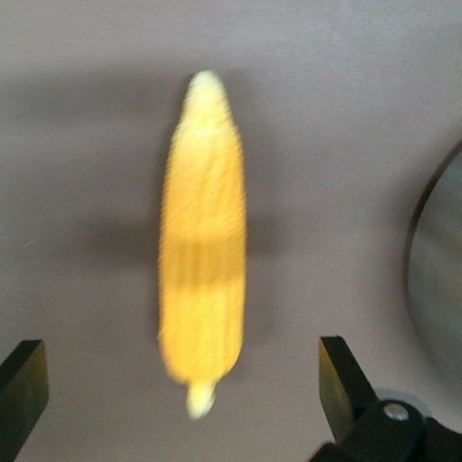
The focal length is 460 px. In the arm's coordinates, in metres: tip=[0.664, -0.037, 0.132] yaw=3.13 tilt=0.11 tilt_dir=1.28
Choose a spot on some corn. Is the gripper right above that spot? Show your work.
Corn: pixel (202, 249)
Where the gripper would land: (197, 253)
Offset right in the picture ≈ 0.003 m
Offset up in the picture ≈ 0.003 m
Picture right, in the arm's axes = (cos(yaw), sin(yaw)) = (cos(3.13), sin(3.13)) = (-1.000, 0.012)
Picture up, in the arm's axes = (-sin(yaw), cos(yaw)) = (-0.012, -1.000)
Move = offset right × picture right + offset up × picture up = 0.003 × (-1.000, 0.012) + 0.003 × (-0.012, -1.000) = (-0.003, -0.003) m
New position = tip + move = (0.664, -0.037) + (-0.003, -0.003) = (0.661, -0.040) m
Length of the move = √((-0.003)² + (-0.003)²) = 0.004 m
Lined up (within 0.02 m)? 0.004 < 0.02, so yes
